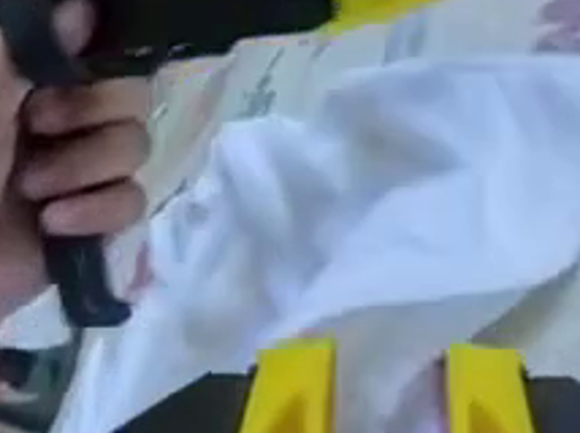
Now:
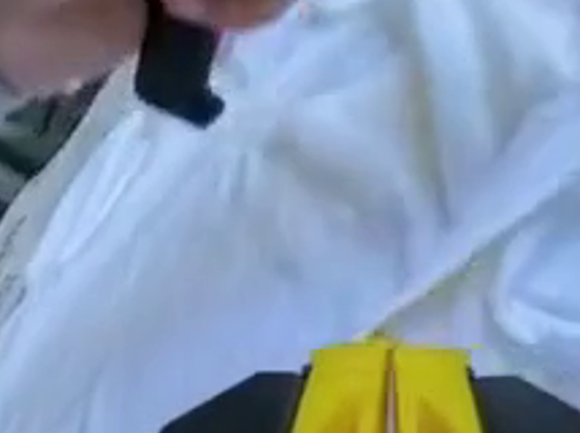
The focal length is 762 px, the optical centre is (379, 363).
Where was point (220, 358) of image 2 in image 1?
out of view
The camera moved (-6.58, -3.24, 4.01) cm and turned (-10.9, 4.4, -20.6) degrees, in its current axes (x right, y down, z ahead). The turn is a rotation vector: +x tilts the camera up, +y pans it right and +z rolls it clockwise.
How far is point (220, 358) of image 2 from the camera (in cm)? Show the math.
Same point in image 1: out of view, so can't triangulate
Depth ≈ 31.6 cm
